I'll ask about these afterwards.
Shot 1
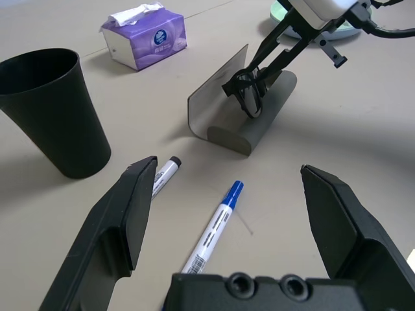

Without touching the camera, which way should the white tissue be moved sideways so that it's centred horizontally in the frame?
right
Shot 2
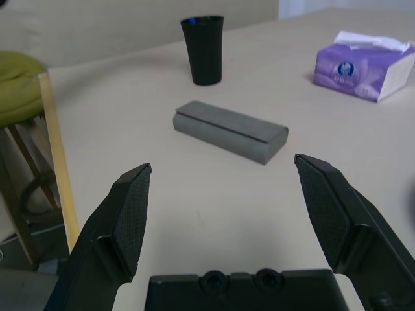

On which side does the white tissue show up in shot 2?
right
